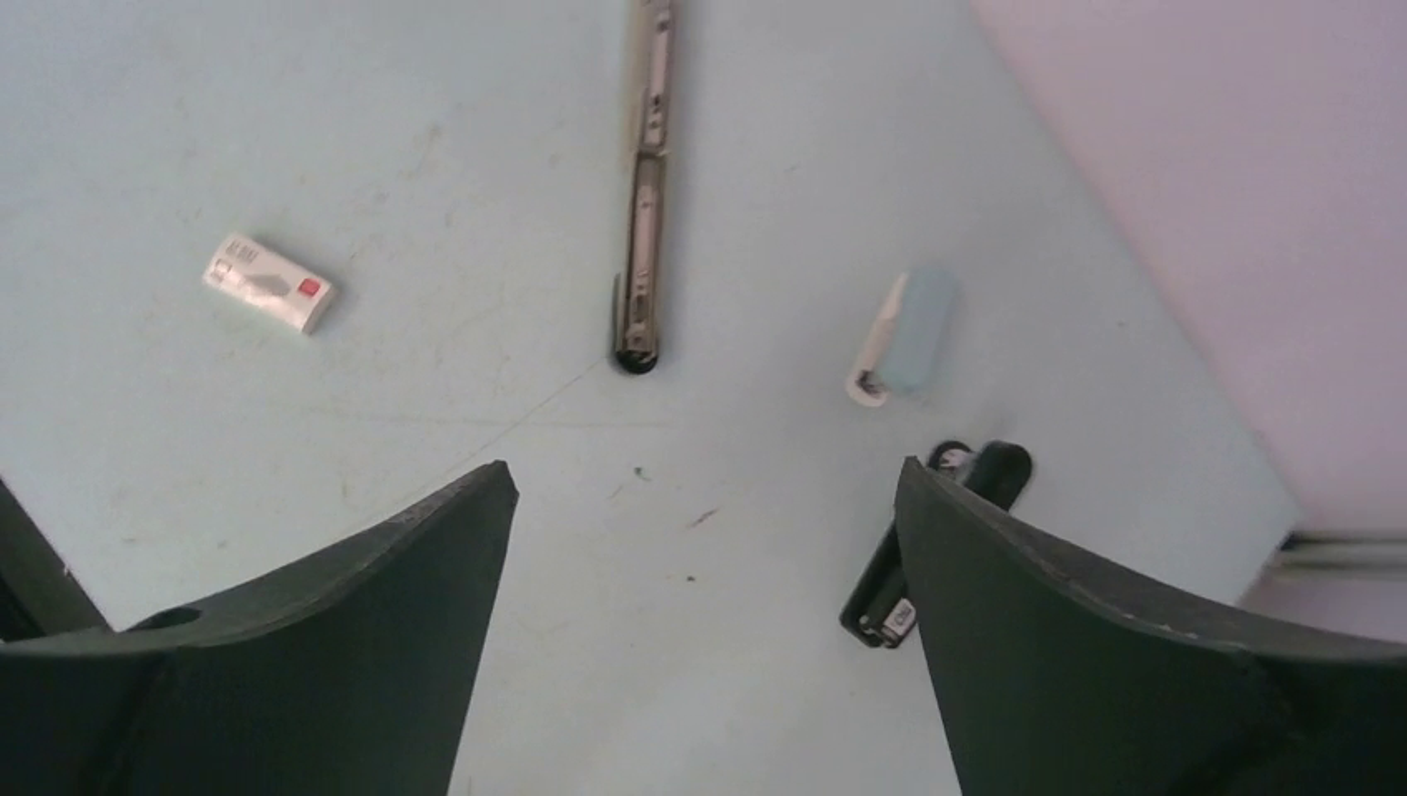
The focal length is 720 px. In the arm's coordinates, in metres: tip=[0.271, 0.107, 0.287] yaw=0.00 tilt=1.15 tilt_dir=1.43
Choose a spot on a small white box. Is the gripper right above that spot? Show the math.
Small white box: pixel (271, 282)
Spot straight below the gripper: (551, 535)
Offset right in the picture ≈ -0.151 m
Offset up in the picture ≈ 0.124 m
Picture right, in the arm's axes = (cos(yaw), sin(yaw)) = (cos(0.00), sin(0.00)) = (1.000, 0.000)
Picture up, in the arm's axes = (-sin(yaw), cos(yaw)) = (0.000, 1.000)
Move = offset right * picture right + offset up * picture up = -0.151 * (1.000, 0.000) + 0.124 * (0.000, 1.000) = (-0.151, 0.124) m
Target = tip + move = (0.271, 0.107) + (-0.151, 0.124) = (0.120, 0.231) m
Distance to move = sqrt((-0.151)^2 + 0.124^2) = 0.195 m
Lined up (within 0.02 m)? 0.195 >= 0.02, so no
